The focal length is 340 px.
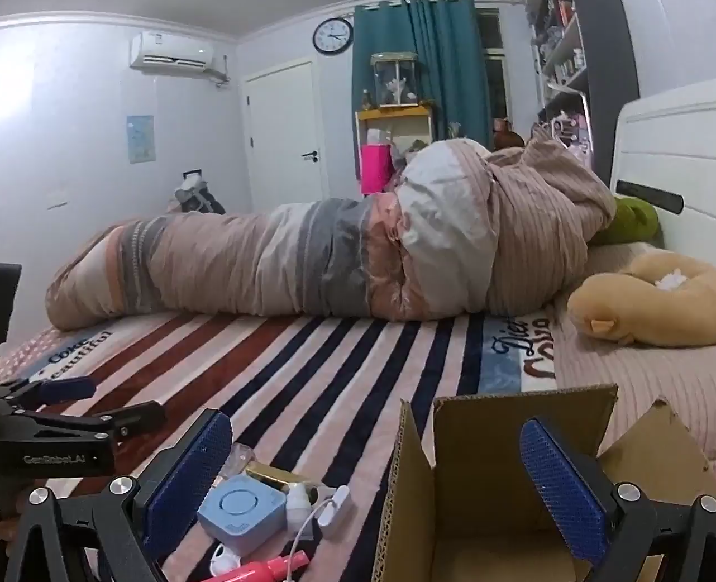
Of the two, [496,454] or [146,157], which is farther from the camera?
[146,157]

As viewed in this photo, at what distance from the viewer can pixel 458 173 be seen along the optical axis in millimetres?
586

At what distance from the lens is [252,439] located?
0.418 m

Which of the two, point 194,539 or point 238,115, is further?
point 238,115

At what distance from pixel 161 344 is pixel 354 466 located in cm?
56.7

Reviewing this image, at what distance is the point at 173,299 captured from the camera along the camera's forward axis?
0.809m

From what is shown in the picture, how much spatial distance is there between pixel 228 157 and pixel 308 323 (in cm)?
307.4

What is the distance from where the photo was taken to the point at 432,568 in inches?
8.79

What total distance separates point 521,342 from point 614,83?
131.1 cm

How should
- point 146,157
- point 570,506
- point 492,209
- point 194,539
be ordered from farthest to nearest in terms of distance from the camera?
1. point 146,157
2. point 492,209
3. point 194,539
4. point 570,506

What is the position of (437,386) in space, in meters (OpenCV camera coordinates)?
(0.121, 0.145, 0.502)

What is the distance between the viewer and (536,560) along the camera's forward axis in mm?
202

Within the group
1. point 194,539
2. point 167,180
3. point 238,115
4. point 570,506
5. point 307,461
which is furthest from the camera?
point 238,115

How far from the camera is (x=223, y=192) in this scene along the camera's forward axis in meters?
3.161

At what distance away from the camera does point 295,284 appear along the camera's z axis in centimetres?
71.4

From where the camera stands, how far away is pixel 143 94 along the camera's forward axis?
2108 millimetres

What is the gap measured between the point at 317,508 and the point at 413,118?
292.2 cm

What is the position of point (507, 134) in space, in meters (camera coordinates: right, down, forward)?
(1.172, -1.269, 2.357)

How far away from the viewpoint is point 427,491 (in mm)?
217

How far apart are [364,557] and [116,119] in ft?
9.844

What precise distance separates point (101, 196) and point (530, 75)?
3515mm

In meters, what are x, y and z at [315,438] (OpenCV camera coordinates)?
(-0.056, 0.191, 0.416)

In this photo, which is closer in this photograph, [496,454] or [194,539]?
[496,454]
